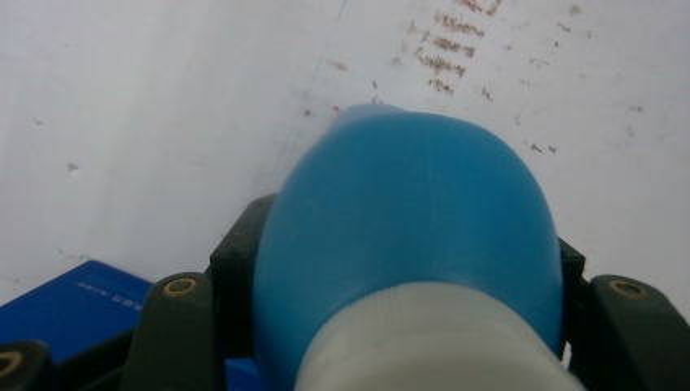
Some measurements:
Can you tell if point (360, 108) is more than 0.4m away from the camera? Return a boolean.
false
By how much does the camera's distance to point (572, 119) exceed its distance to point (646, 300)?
0.136m
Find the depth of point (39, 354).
0.058m
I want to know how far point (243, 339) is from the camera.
0.081m
